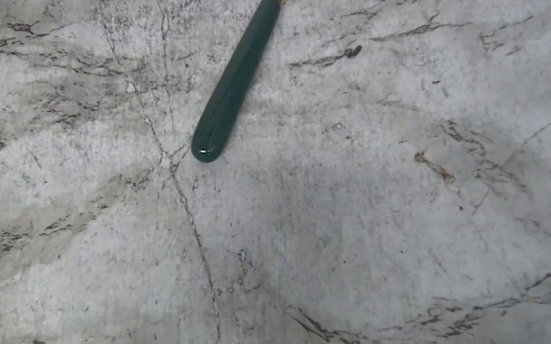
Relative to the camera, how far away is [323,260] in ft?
0.58

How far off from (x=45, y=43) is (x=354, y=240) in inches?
7.15

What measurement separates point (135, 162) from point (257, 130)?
0.06 metres

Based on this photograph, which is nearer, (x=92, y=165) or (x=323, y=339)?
(x=323, y=339)

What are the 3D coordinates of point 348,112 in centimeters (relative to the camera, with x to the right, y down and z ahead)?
(3.2, -2.4, 20.3)

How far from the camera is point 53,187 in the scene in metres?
0.18

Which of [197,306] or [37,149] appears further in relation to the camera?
[37,149]

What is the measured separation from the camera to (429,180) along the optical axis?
0.627ft

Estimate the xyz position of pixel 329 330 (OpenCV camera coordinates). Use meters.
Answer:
(0.022, 0.061, 0.165)

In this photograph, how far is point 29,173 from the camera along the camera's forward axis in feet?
0.61

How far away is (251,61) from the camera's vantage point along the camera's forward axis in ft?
0.66

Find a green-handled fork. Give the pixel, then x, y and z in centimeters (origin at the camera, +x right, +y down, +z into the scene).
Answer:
(241,60), at (-1.7, -4.7, 20.0)

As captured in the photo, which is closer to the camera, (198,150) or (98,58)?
(198,150)

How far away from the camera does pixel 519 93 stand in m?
0.21

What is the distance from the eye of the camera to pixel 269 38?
21.8cm

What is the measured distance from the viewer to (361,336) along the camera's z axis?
0.541 feet

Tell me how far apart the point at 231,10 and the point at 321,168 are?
3.63 inches

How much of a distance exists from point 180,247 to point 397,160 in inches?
4.07
